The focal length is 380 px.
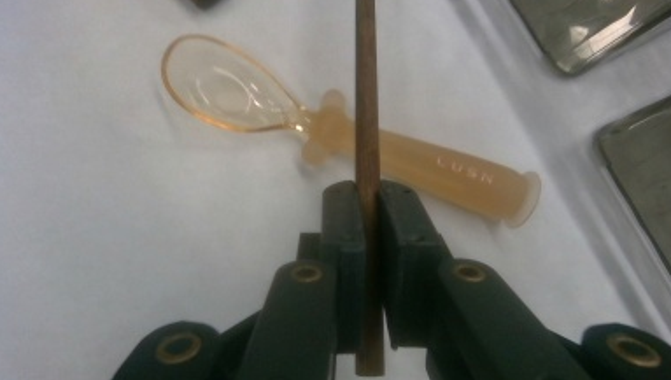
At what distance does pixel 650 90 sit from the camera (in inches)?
6.57

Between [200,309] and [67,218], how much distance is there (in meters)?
0.051

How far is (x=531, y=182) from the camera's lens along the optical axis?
147 millimetres

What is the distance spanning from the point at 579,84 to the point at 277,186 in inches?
5.29

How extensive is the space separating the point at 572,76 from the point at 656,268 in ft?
0.272

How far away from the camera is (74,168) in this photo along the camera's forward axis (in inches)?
4.78

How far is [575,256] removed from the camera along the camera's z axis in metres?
0.143

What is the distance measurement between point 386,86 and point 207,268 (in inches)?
3.62

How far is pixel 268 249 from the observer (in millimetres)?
126

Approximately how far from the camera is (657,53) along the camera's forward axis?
17.2 cm

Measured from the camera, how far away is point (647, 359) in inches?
2.07

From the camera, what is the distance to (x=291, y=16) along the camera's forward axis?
0.146m

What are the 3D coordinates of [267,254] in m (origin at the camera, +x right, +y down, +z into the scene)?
(-0.022, 0.021, 0.126)

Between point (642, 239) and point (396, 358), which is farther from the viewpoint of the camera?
point (642, 239)

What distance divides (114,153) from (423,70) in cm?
11.6

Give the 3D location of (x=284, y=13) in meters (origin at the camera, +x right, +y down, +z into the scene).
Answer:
(-0.020, -0.069, 0.146)

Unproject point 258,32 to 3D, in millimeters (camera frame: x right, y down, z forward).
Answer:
(-29, -59, 142)

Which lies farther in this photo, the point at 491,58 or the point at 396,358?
the point at 491,58

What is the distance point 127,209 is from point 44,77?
0.054m

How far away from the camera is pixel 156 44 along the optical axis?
0.135 metres
